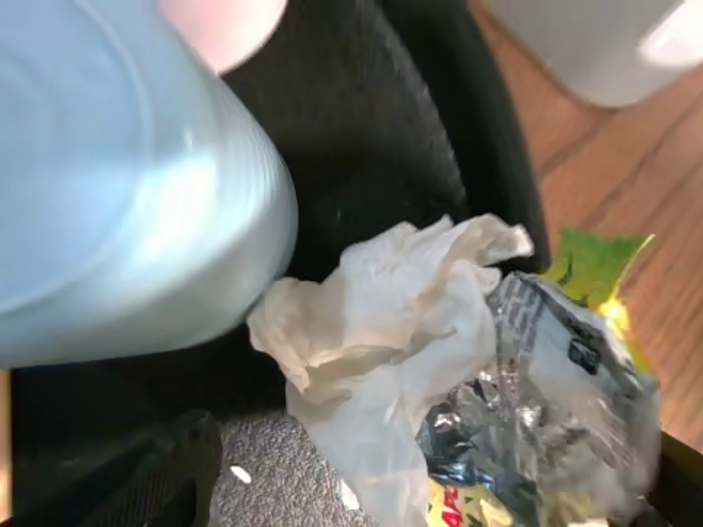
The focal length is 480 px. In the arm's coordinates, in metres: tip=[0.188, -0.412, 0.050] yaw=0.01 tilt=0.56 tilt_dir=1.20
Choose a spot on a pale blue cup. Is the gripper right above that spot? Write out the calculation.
Pale blue cup: pixel (81, 191)
Going straight down, the gripper lands at: (384, 409)
Gap right in the image ≈ -0.048 m
Gap up in the image ≈ 0.039 m
Image right, in the arm's axes = (cos(yaw), sin(yaw)) = (cos(0.01), sin(0.01)) = (1.000, 0.010)
Image up, in the arm's axes = (-sin(yaw), cos(yaw)) = (-0.010, 1.000)
Move = gap right * image right + gap up * image up = -0.048 * (1.000, 0.010) + 0.039 * (-0.010, 1.000) = (-0.048, 0.039) m
New position = tip + move = (0.188, -0.412) + (-0.048, 0.039) = (0.140, -0.373) m
Length of the move = sqrt((-0.048)^2 + 0.039^2) = 0.062 m
Lined up (within 0.02 m)? 0.062 >= 0.02, so no
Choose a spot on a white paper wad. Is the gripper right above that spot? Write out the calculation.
White paper wad: pixel (372, 352)
Going straight down, the gripper lands at: (384, 409)
Gap right in the image ≈ -0.002 m
Gap up in the image ≈ 0.013 m
Image right, in the arm's axes = (cos(yaw), sin(yaw)) = (cos(0.01), sin(0.01)) = (1.000, 0.010)
Image up, in the arm's axes = (-sin(yaw), cos(yaw)) = (-0.010, 1.000)
Move = gap right * image right + gap up * image up = -0.002 * (1.000, 0.010) + 0.013 * (-0.010, 1.000) = (-0.002, 0.013) m
New position = tip + move = (0.188, -0.412) + (-0.002, 0.013) = (0.186, -0.399) m
Length of the move = sqrt((-0.002)^2 + 0.013^2) = 0.013 m
Lined up (within 0.02 m)? 0.013 < 0.02, so yes
